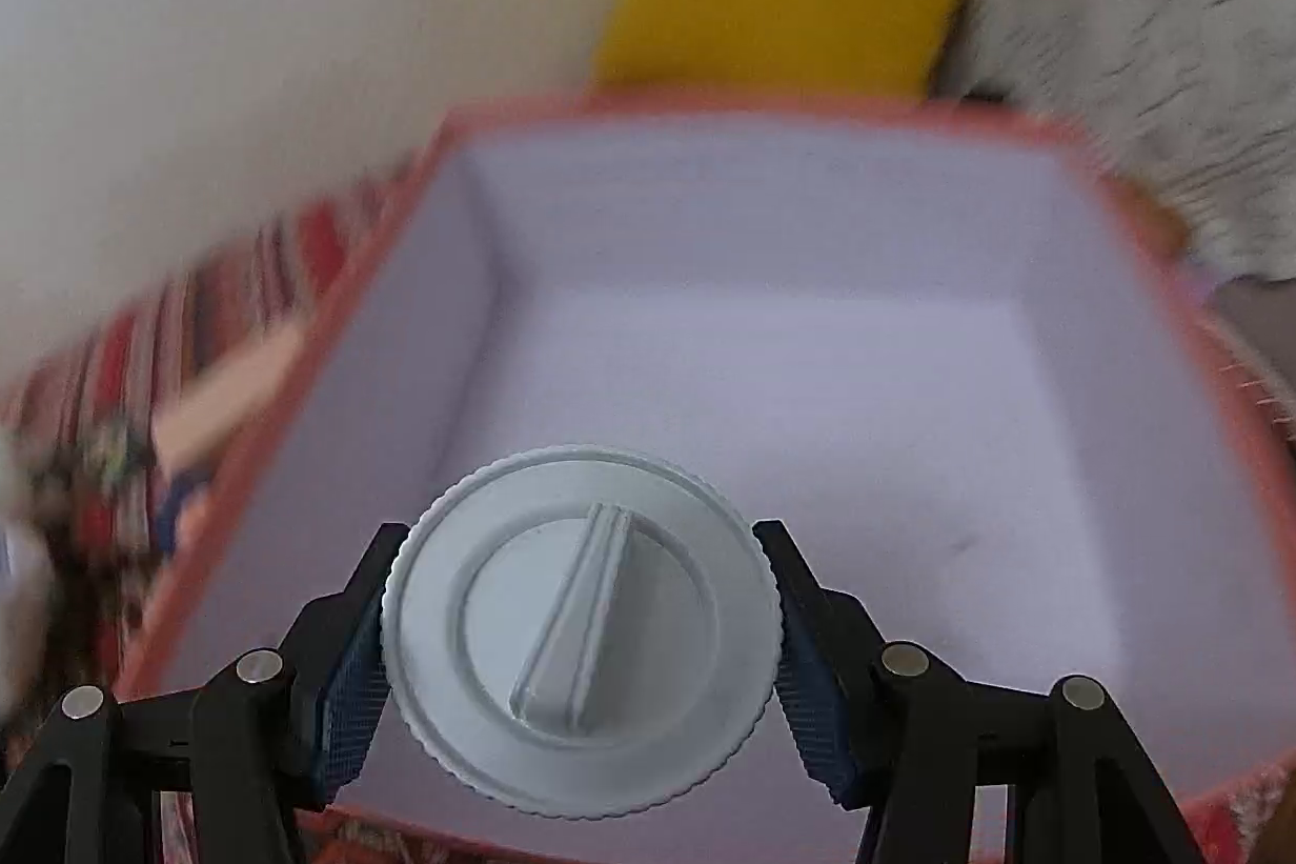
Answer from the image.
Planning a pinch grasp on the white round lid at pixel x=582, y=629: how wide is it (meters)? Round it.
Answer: 0.04 meters.
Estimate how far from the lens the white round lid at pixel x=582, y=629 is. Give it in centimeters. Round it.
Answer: 8 centimeters.
